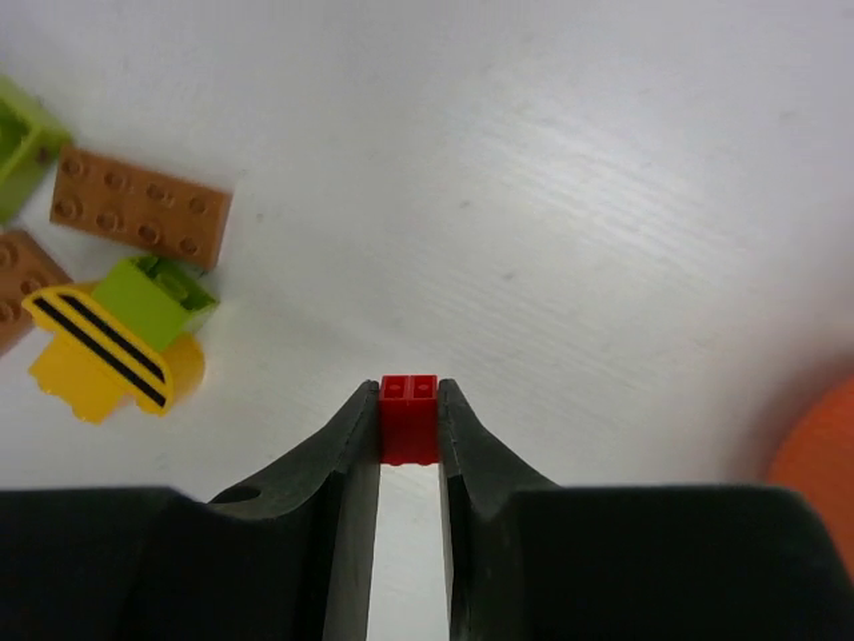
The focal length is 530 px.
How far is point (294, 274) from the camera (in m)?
0.219
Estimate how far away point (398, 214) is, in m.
0.215
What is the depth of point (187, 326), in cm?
20.0
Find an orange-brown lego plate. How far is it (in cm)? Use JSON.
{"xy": [155, 212], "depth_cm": 20.2}
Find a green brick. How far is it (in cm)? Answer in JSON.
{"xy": [147, 290], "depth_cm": 18.8}
